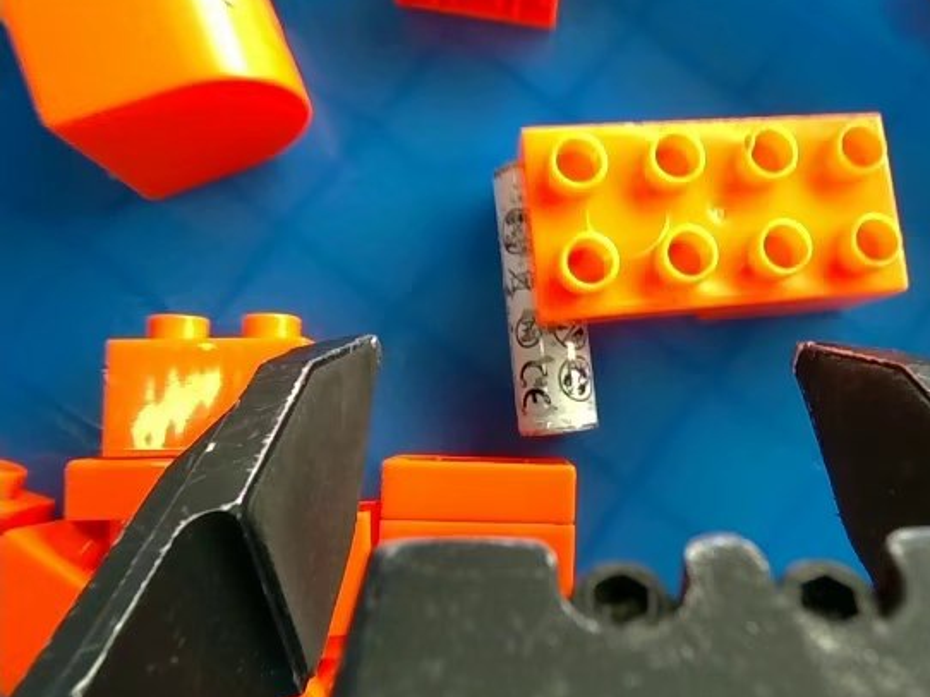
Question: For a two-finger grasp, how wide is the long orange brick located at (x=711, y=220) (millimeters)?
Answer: Around 29 millimeters, I'd say.

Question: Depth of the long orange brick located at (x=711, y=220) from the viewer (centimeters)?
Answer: 10 centimeters, roughly.

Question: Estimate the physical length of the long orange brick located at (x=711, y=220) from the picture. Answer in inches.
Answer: Maybe 2 inches.

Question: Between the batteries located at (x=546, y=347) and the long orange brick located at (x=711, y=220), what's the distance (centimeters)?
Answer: About 3 centimeters apart.

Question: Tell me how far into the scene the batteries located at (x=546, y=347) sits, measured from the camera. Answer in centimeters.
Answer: 10 centimeters, roughly.

